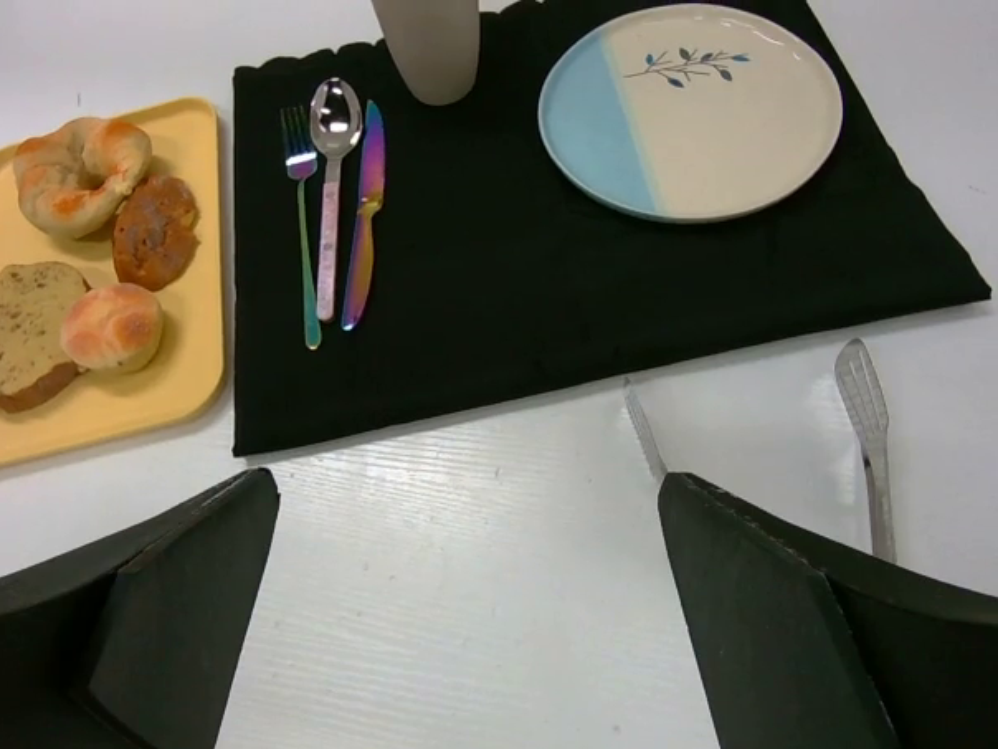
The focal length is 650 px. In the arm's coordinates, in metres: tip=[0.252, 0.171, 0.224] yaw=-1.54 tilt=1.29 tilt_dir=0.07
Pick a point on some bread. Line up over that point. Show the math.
Bread: at (109, 326)
Spot straight below the gripper: (532, 606)
Offset right in the image ≈ -0.266 m
Offset up in the image ≈ 0.173 m
Image right, in the arm's axes = (cos(yaw), sin(yaw)) = (cos(-1.54), sin(-1.54)) = (0.031, -1.000)
Image up, in the arm's axes = (-sin(yaw), cos(yaw)) = (1.000, 0.031)
Move = offset right × image right + offset up × image up = -0.266 × (0.031, -1.000) + 0.173 × (1.000, 0.031) = (0.165, 0.271) m
Goal = tip + move = (0.252, 0.171) + (0.165, 0.271) = (0.417, 0.442) m
Length of the move = √(0.165² + 0.271²) = 0.317 m
Already lined up (within 0.02 m)? 0.317 ≥ 0.02, so no
